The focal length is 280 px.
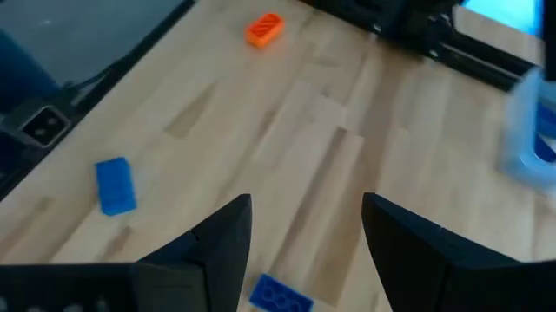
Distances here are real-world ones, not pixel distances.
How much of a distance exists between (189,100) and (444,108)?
1.359 ft

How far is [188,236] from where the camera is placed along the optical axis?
0.233ft

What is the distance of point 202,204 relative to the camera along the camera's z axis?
0.35 meters

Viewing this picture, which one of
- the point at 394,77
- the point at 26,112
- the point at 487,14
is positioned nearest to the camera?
the point at 26,112

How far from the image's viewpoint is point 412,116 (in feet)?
1.50

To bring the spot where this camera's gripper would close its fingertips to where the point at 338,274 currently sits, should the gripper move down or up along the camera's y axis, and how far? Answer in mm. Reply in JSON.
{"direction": "down", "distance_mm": 124}

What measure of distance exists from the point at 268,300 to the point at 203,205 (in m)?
0.14

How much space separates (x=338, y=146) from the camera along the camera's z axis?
416 mm

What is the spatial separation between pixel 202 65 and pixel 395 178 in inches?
13.42

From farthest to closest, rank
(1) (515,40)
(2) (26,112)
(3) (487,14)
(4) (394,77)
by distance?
(3) (487,14) → (1) (515,40) → (4) (394,77) → (2) (26,112)

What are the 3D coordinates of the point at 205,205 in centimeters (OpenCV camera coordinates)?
(-9.8, 6.2, 35.3)

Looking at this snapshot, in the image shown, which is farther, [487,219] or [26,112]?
[487,219]

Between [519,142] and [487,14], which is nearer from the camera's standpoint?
[519,142]

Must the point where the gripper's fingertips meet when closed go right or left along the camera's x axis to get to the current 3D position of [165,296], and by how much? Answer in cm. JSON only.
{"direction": "left", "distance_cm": 2.9}

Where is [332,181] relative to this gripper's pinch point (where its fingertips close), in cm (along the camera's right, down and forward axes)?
(5.7, 1.6, 28.2)

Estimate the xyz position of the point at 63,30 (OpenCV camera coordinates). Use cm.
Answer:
(-34.6, -19.9, 43.9)

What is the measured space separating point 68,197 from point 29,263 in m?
0.08

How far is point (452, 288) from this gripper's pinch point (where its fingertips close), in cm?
5.8

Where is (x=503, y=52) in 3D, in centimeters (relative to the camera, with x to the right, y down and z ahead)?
(40.9, -19.5, 51.9)

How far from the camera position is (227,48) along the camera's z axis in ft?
1.53

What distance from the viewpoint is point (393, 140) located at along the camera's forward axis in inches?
17.03

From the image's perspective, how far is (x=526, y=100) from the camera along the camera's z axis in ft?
1.42

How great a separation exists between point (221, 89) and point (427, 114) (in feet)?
1.10

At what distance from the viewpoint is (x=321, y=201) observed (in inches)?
14.83

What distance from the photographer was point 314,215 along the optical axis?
36.7 centimetres

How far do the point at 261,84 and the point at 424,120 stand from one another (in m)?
0.27
